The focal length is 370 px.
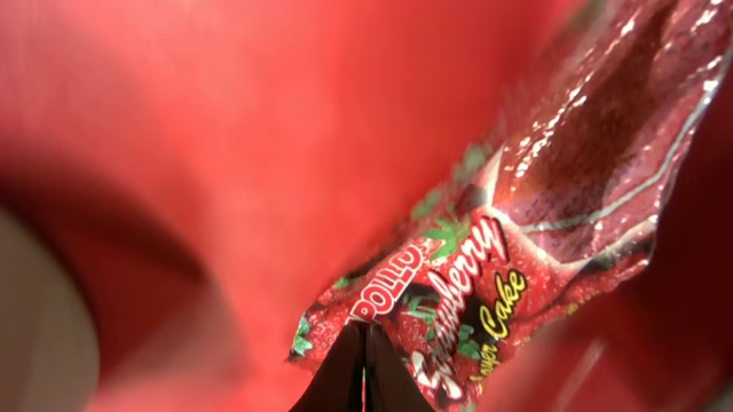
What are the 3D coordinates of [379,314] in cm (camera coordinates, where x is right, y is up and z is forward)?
(0.4, -2.8, 9.5)

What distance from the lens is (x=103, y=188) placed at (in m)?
0.088

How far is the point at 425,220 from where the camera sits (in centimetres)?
8.8

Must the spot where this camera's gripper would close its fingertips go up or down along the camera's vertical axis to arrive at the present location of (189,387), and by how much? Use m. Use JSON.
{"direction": "down", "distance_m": 0.022}

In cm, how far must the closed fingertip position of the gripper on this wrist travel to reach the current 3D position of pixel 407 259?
2.5

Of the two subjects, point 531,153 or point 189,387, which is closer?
point 531,153

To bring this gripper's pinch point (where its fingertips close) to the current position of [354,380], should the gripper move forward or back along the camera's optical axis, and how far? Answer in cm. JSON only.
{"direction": "back", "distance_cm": 2.7}

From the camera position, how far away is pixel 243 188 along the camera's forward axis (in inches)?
3.35

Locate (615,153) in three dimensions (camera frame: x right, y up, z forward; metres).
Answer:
(0.055, 0.011, 0.081)

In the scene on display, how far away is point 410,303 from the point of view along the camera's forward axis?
0.094 meters

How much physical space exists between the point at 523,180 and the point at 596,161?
1.6 cm

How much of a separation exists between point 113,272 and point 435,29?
99mm

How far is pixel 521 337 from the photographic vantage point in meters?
0.096

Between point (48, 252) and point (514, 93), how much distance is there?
0.120m

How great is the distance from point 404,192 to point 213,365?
0.078m

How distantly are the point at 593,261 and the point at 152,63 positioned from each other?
0.107 m

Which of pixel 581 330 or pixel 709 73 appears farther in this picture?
pixel 581 330

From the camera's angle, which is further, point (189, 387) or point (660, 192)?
point (189, 387)

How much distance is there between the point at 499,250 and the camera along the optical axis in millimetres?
88

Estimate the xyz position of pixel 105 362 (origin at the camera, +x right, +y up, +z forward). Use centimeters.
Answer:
(-7.8, -4.8, 11.1)

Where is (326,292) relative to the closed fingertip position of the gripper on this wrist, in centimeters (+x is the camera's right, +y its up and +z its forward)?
(-0.9, 1.2, 0.1)

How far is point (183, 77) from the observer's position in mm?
76

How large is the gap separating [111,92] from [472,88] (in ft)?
0.248

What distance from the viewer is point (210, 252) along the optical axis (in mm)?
93

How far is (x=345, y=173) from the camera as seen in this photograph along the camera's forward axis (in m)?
0.082
